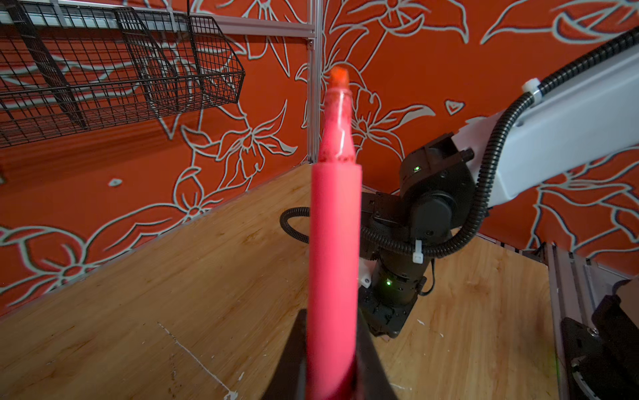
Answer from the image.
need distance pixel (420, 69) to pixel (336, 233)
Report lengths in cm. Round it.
64 cm

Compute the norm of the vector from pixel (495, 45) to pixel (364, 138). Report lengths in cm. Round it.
37 cm

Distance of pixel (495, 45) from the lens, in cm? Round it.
47 cm

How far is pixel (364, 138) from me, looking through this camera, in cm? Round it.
74 cm

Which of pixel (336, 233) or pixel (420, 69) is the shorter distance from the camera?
pixel (336, 233)

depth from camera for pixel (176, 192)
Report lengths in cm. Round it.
54 cm

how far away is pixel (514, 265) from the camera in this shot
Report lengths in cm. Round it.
48 cm

